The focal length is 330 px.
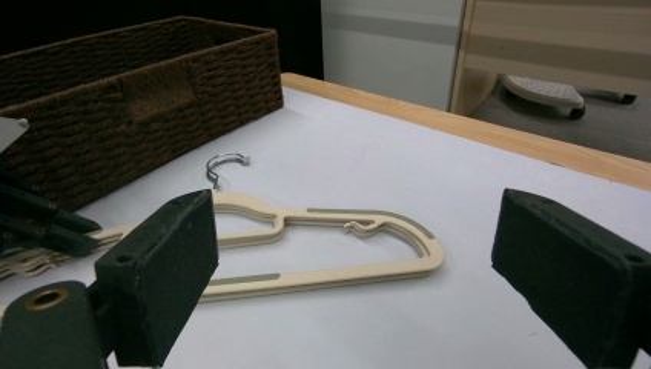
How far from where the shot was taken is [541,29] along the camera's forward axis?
1.16 metres

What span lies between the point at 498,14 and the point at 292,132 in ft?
3.81

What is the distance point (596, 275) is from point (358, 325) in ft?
0.65

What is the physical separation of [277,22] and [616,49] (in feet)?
3.90

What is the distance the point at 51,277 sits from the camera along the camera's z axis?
0.971 feet

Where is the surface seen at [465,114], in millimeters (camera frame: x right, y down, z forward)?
(708, -354, 1659)

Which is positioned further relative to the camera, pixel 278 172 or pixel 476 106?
pixel 476 106

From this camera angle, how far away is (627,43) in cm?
103.4

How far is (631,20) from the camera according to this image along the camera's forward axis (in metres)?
1.00

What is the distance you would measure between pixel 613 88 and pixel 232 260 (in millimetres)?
1386

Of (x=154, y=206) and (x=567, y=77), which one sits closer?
(x=154, y=206)

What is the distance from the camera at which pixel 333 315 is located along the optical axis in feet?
0.82

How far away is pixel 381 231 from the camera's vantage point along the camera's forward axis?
31.2cm

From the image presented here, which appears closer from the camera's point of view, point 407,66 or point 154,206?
point 154,206

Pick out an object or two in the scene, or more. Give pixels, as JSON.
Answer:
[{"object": "hangers", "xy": [323, 277]}]

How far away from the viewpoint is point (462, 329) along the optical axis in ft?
0.77

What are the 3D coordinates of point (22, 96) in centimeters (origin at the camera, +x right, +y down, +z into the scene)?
(-44.9, -13.3, 49.2)

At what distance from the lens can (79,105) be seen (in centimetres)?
33.4
